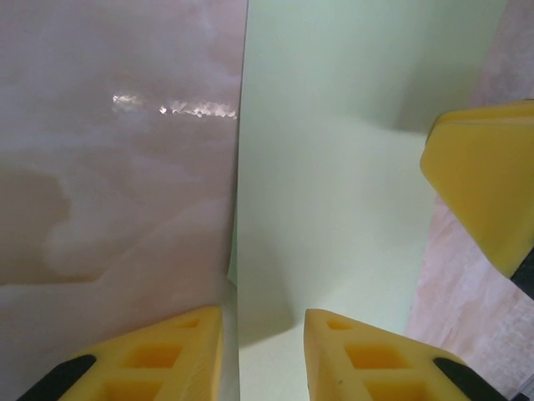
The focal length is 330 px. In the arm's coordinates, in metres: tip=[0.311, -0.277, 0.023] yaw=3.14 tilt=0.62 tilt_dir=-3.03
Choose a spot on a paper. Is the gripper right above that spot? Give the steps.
Paper: pixel (334, 192)
Spot straight below the gripper: (249, 308)
Error right in the image: about 0.032 m
Error up in the image: about 0.031 m
Image right, in the arm's axes = (cos(yaw), sin(yaw)) = (cos(3.14), sin(3.14)) = (-1.000, 0.002)
Image up, in the arm's axes = (-sin(yaw), cos(yaw)) = (-0.002, -1.000)
Move = error right * image right + error up * image up = 0.032 * (-1.000, 0.002) + 0.031 * (-0.002, -1.000) = (-0.032, -0.031) m
New position = tip + move = (0.311, -0.277) + (-0.032, -0.031) = (0.279, -0.308) m
Length of the move = sqrt((-0.032)^2 + (-0.031)^2) = 0.045 m
Lined up (within 0.02 m)? 0.045 >= 0.02, so no
